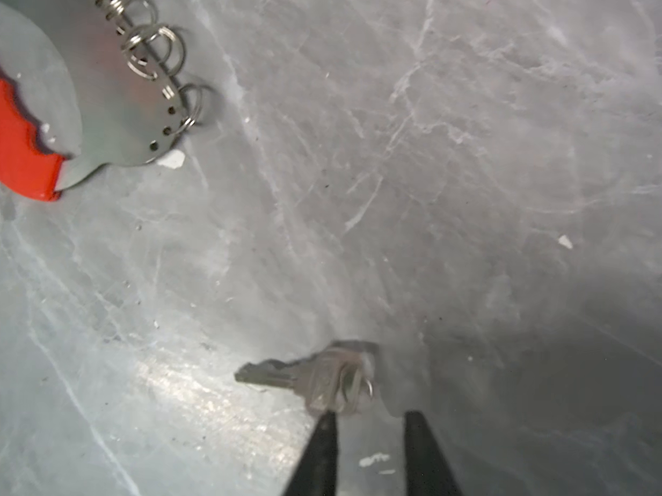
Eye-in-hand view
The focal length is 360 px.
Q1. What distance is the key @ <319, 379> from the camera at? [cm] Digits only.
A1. 14.4

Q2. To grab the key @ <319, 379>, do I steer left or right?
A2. left

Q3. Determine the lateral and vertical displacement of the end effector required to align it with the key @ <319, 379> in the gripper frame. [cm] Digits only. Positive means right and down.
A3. -1.8, 2.9

